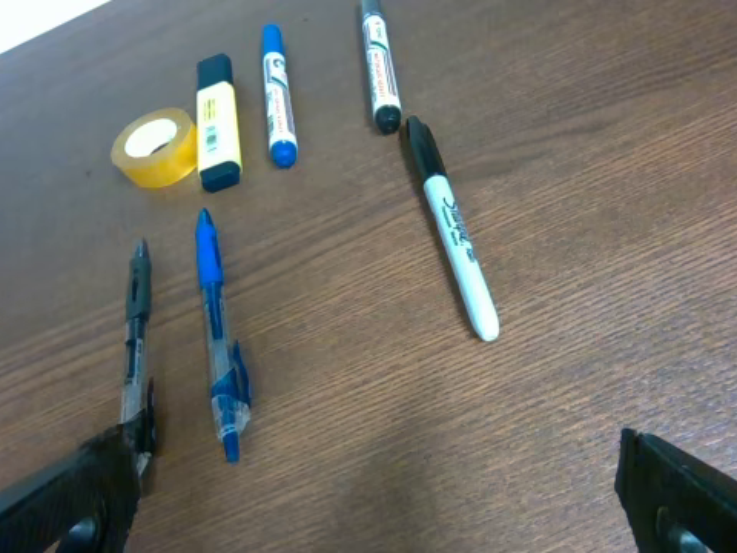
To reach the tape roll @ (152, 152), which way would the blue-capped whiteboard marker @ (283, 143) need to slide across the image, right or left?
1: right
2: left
2
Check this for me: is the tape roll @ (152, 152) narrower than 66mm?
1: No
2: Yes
2
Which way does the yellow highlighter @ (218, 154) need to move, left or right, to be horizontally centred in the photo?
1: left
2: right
2
